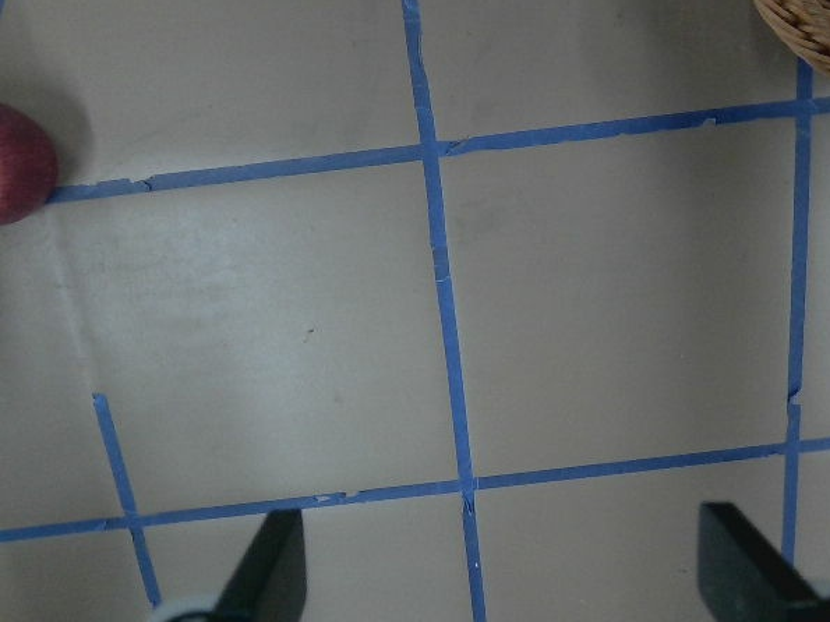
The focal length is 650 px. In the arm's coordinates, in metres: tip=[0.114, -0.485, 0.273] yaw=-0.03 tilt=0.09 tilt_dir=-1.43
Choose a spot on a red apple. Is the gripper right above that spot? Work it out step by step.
Red apple: pixel (29, 165)
Where the gripper would land: (461, 293)
Offset right in the picture ~ -0.249 m
Offset up in the picture ~ 0.091 m
Picture right, in the arm's axes = (cos(yaw), sin(yaw)) = (cos(-0.03), sin(-0.03)) = (1.000, -0.030)
Picture up, in the arm's axes = (-sin(yaw), cos(yaw)) = (0.030, 1.000)
Move = offset right * picture right + offset up * picture up = -0.249 * (1.000, -0.030) + 0.091 * (0.030, 1.000) = (-0.246, 0.098) m
Goal = tip + move = (0.114, -0.485) + (-0.246, 0.098) = (-0.132, -0.387) m
Distance to move = sqrt((-0.246)**2 + 0.098**2) = 0.265 m
Lined up (within 0.02 m)? 0.265 >= 0.02, so no
